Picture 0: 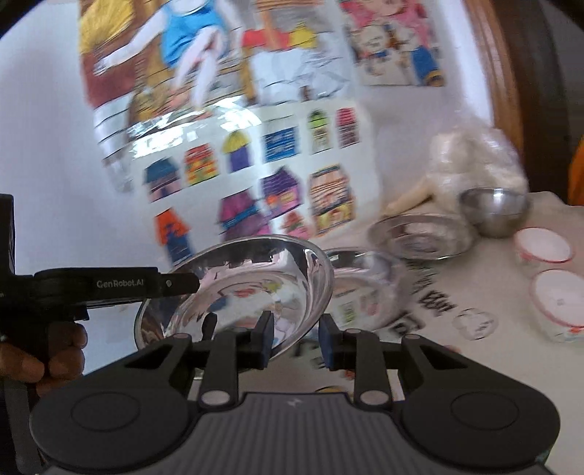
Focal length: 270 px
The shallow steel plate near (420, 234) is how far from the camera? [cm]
About 38.3 centimetres.
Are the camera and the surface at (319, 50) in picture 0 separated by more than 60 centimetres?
No.
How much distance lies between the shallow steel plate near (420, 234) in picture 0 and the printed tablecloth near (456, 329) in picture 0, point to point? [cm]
Straight line: 19.8 centimetres.
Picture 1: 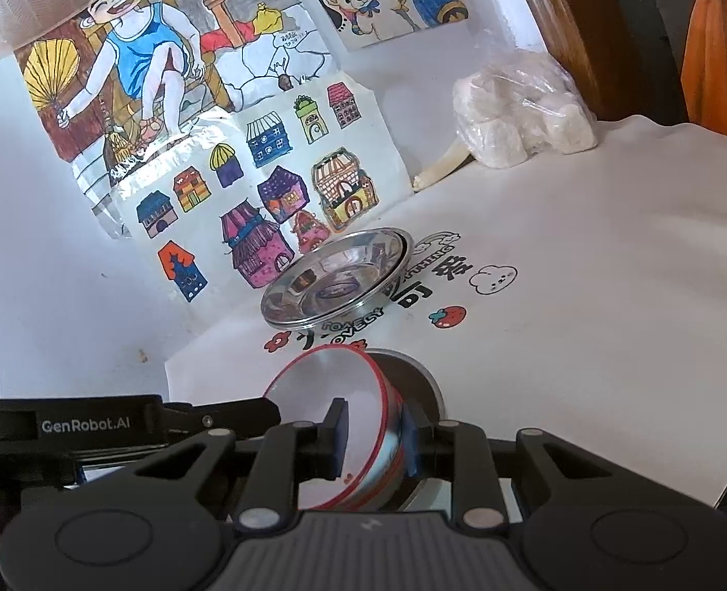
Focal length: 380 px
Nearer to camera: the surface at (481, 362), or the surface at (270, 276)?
The surface at (481, 362) is in front.
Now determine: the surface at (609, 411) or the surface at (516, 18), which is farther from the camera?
the surface at (516, 18)
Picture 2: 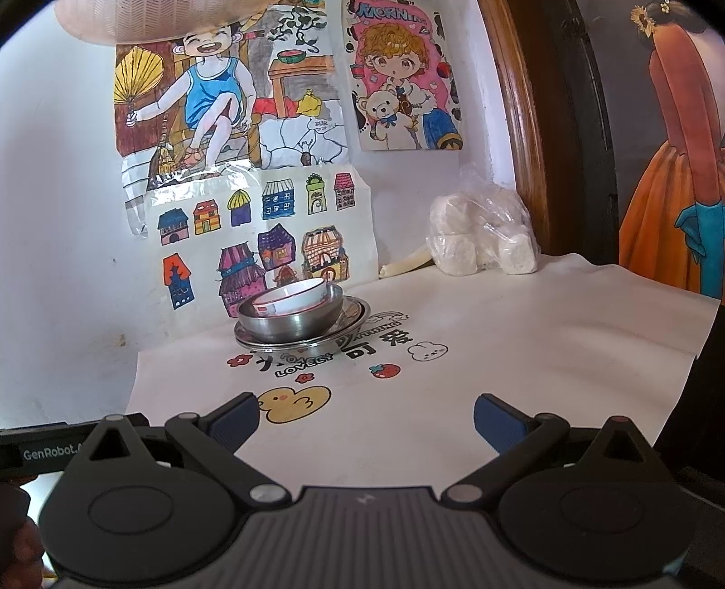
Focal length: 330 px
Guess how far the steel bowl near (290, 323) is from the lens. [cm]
It's about 34.2 centimetres away.
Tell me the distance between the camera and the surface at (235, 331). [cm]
The camera is 38.2 centimetres from the surface at (235, 331).
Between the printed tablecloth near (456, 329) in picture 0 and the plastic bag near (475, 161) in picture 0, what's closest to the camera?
Looks like the printed tablecloth.
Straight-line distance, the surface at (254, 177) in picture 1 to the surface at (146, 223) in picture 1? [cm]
Around 15.0 centimetres, point to point.
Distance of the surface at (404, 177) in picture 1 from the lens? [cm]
Estimated at 54.7 centimetres.
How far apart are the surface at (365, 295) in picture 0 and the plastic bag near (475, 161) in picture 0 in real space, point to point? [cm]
Best guess: 32.0 centimetres.
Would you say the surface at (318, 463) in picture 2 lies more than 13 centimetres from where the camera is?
Yes.
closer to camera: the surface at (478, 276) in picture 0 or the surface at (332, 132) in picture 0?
Looks like the surface at (478, 276) in picture 0.
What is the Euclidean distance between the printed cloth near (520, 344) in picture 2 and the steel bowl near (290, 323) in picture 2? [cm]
24.0 centimetres
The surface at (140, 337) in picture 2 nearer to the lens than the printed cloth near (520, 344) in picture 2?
No.
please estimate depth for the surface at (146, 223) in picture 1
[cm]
41.7 centimetres, roughly.
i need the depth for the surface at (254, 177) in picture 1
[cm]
46.0 centimetres from the camera.
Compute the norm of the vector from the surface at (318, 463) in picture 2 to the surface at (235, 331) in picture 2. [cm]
The distance is about 22.4 centimetres.
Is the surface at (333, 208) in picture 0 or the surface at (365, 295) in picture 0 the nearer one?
Should be the surface at (365, 295) in picture 0.
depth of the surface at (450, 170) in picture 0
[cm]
I'd say 39.1 centimetres.
